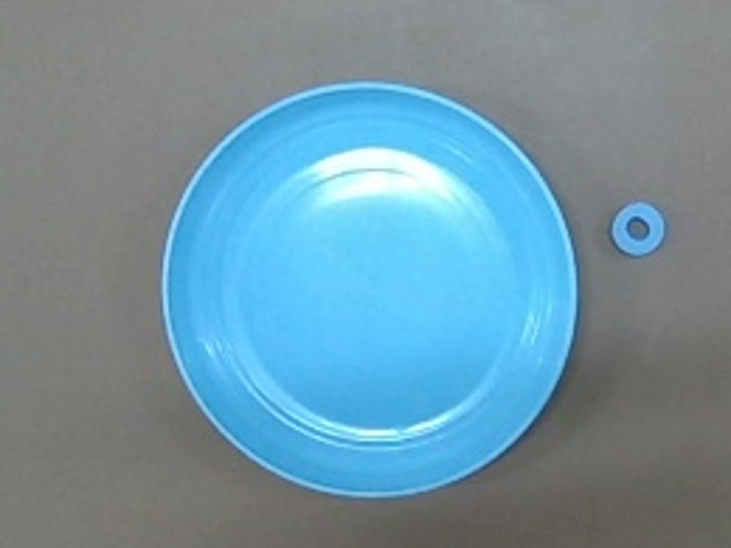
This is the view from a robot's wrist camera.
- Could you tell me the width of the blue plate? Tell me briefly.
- The blue plate: about 7.8 inches.
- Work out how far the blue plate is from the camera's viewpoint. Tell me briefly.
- 21.0 inches or so.
